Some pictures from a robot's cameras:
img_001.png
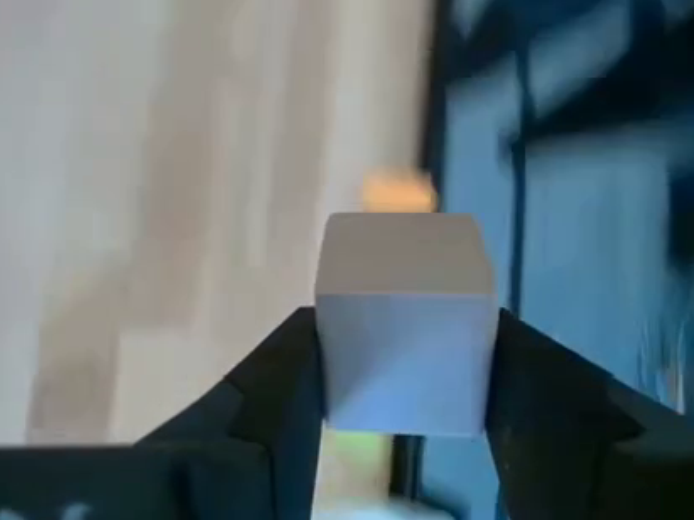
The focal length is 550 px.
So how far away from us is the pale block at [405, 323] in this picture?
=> roughly 91 millimetres
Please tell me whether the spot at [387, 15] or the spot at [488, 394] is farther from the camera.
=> the spot at [387, 15]
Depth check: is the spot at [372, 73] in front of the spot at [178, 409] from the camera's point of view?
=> no
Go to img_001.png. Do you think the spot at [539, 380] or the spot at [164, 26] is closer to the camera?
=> the spot at [539, 380]
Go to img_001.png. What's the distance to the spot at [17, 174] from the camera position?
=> roughly 282 millimetres
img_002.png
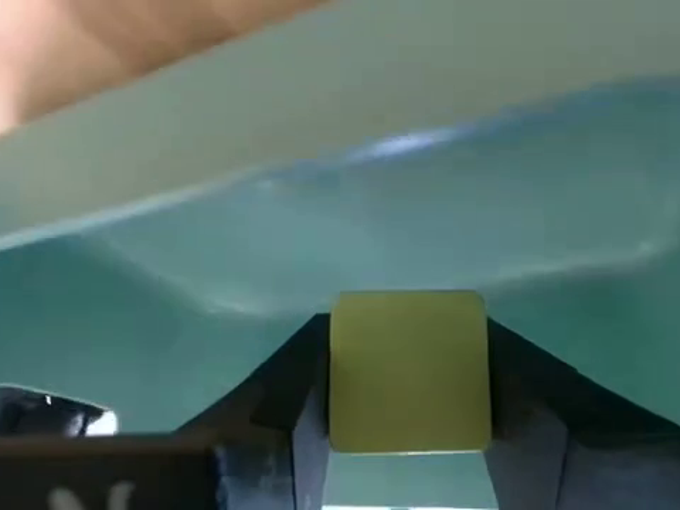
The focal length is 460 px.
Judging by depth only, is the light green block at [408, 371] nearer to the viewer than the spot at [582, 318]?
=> yes
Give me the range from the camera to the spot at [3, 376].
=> roughly 135 millimetres
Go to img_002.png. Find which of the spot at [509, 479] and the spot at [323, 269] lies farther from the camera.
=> the spot at [323, 269]
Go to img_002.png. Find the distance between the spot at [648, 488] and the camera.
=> roughly 45 millimetres
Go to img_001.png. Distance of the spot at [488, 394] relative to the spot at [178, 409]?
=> roughly 279 millimetres
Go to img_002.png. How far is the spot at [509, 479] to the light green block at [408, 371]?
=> roughly 25 millimetres
